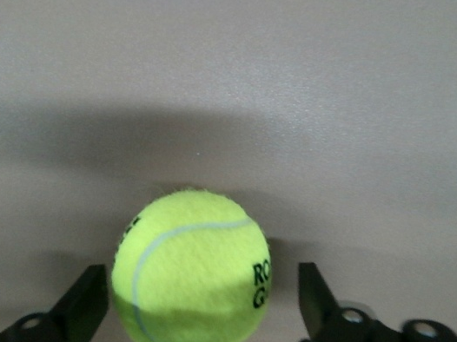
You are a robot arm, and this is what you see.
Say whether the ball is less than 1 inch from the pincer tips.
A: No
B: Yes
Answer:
A
